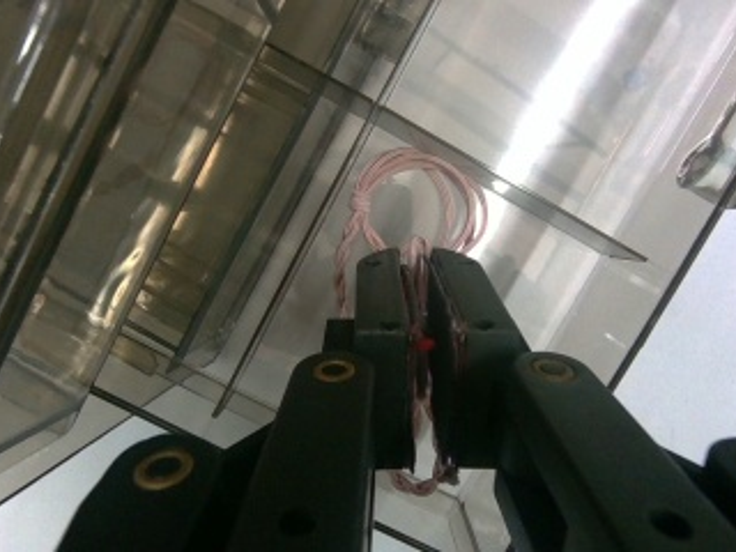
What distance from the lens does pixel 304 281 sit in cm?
15.5

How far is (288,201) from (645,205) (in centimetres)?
10.7

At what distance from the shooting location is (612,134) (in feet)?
0.48

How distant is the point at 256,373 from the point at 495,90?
11.4 centimetres

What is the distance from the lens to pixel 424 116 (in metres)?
0.15

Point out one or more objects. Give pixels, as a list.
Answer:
- looped pink twisted wire (422,201)

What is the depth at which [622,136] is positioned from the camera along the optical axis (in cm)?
14.6

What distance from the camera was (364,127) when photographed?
0.15m

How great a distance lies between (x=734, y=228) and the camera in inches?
5.76

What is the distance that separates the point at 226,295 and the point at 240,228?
0.02 m

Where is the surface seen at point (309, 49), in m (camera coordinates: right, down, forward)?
(-0.017, -0.065, 0.144)

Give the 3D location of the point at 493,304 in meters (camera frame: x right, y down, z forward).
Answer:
(0.022, 0.005, 0.089)

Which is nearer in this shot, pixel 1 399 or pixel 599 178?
pixel 1 399

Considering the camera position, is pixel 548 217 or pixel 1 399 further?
pixel 548 217

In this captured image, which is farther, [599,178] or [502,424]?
[599,178]

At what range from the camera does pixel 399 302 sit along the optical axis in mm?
90

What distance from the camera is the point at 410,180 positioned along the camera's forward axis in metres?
0.15
